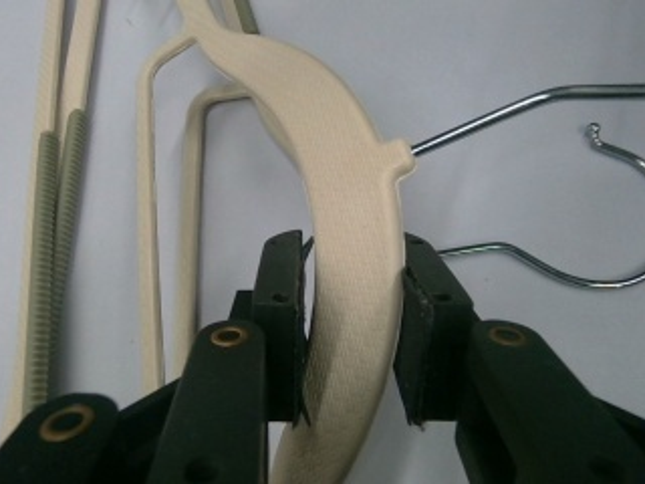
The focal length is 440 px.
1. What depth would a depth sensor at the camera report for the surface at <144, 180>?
about 15.6 centimeters
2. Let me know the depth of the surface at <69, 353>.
about 14.0 centimeters
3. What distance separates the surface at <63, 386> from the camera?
about 13.6 centimeters
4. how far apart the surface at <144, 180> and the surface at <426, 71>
about 10.9 centimeters
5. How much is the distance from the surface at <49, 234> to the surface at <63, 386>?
about 5.3 centimeters
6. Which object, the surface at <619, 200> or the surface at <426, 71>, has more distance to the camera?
the surface at <426, 71>
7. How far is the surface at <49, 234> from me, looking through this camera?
about 15.0 centimeters
